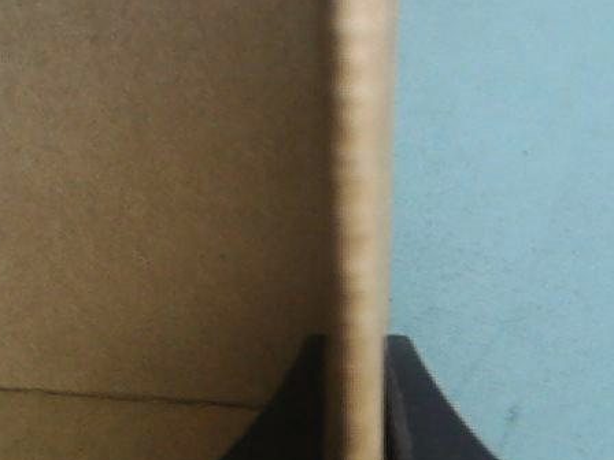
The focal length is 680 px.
Pixel (606,52) lies at roughly 39.5 cm from the camera.
Looking through the camera, pixel (414,108) is about 38.8 cm away.
The straight-line distance between pixel (487,292) and pixel (526,408) is 6.4 cm.
The camera's distance to pixel (526,408) comes out to 35.9 cm.
The estimated depth of pixel (487,292) from the camera is 37.0 cm.
